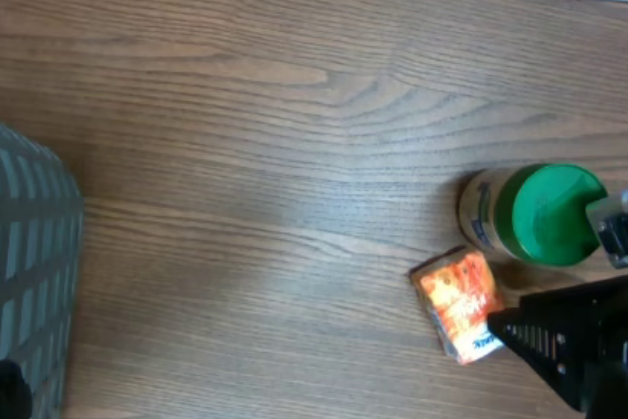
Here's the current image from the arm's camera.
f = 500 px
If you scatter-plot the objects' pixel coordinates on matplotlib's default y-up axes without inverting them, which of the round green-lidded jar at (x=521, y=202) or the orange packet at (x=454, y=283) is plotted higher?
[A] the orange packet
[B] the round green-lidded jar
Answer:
A
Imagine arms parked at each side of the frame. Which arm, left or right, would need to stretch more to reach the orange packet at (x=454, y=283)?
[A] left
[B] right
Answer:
A
